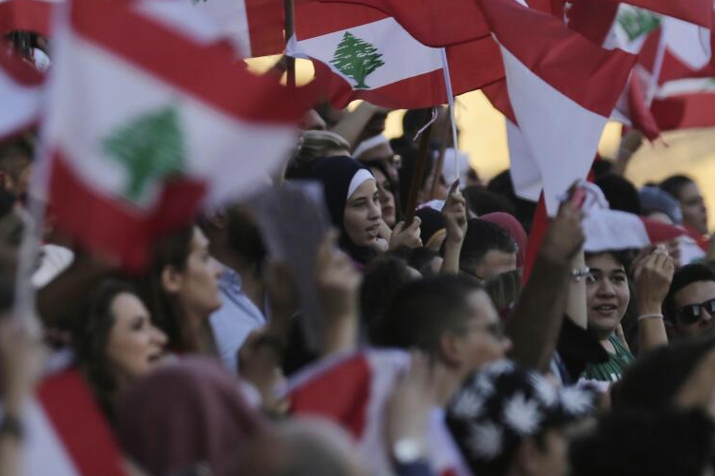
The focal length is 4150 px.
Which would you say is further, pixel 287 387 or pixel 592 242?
pixel 592 242

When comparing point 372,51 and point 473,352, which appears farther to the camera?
point 372,51

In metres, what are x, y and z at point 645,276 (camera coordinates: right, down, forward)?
(0.93, 0.13, 13.46)

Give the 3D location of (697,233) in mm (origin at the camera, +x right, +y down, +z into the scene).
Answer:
(1769, -25, 21550)

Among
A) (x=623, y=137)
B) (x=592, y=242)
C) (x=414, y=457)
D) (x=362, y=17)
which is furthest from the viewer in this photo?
(x=623, y=137)

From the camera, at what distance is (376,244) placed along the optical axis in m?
14.8

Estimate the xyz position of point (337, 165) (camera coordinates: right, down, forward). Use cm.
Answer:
(-7, -26, 1502)

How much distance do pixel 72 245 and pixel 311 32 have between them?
188 inches

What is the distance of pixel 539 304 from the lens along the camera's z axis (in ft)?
36.0

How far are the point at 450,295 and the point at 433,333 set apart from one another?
131 mm

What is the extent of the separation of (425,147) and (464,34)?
549 millimetres

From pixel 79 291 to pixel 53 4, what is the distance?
10.2 ft

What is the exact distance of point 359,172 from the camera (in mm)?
14884

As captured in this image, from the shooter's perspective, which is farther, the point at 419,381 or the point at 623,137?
the point at 623,137

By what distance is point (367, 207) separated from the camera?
579 inches

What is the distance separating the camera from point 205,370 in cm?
847

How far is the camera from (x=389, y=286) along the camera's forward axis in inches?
476

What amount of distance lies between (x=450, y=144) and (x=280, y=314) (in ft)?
36.0

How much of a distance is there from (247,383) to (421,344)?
19.7 inches

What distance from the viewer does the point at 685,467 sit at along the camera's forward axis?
28.2ft

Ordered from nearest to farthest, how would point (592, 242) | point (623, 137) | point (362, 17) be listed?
point (592, 242)
point (362, 17)
point (623, 137)

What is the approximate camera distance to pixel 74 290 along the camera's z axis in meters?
9.64

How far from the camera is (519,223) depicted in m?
16.8
